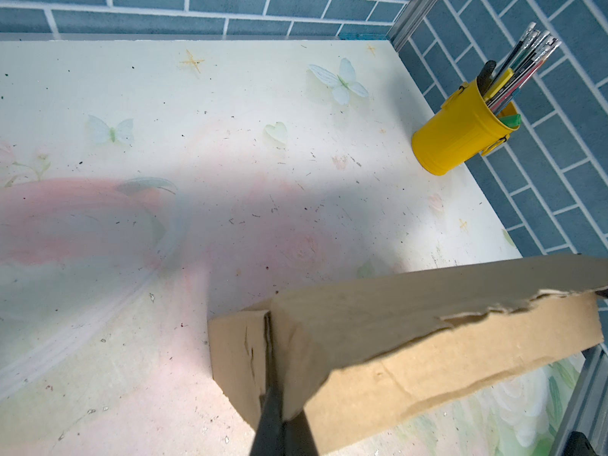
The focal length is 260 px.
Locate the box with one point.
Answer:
(418, 335)

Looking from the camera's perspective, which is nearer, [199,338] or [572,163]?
[199,338]

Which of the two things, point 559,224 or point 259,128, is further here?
point 559,224

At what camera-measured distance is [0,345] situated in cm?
16.4

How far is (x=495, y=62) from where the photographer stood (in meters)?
0.415

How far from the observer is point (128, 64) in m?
0.300

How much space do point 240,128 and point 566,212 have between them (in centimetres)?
61.7

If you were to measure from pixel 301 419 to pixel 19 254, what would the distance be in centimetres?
26.4

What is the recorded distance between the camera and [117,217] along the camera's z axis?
233 mm

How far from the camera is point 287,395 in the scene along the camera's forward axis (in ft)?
0.255

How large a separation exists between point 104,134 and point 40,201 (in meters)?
0.087

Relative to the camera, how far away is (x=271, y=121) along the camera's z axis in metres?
0.370

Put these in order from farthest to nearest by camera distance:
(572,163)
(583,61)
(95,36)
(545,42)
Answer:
(572,163), (583,61), (545,42), (95,36)

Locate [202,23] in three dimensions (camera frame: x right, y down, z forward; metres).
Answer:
(-0.152, -0.281, 0.387)

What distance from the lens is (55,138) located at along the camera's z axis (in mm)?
234

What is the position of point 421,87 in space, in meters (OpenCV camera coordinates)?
(0.276, -0.309, 0.666)

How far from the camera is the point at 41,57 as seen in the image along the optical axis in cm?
25.6

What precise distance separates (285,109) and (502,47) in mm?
451

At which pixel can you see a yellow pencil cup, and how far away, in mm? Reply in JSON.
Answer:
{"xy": [458, 130], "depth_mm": 442}
